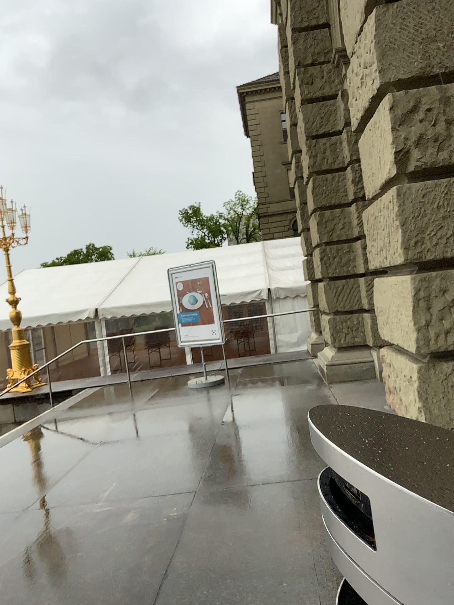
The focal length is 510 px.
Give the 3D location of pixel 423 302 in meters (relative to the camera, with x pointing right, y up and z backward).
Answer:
(1.06, -0.01, -2.74)

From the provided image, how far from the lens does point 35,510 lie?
3.97 m

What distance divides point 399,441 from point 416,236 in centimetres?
231

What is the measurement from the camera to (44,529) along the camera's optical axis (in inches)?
140

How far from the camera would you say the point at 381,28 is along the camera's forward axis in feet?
9.33

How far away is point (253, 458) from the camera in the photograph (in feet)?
14.3

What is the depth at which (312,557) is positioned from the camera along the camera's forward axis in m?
2.70

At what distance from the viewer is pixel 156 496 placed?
3.85 meters

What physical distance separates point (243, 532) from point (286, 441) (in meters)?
1.62

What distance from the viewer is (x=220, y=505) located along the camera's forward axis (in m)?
3.52

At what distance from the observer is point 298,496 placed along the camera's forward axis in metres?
3.50

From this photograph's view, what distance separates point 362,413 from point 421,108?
2424 mm

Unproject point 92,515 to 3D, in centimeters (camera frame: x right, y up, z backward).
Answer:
(-98, -155, -366)

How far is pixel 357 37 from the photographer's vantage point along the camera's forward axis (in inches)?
129

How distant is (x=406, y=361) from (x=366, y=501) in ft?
7.55

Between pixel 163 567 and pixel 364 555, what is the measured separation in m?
2.58

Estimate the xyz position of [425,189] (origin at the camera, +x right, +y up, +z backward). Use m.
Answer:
(1.08, 0.61, -2.77)
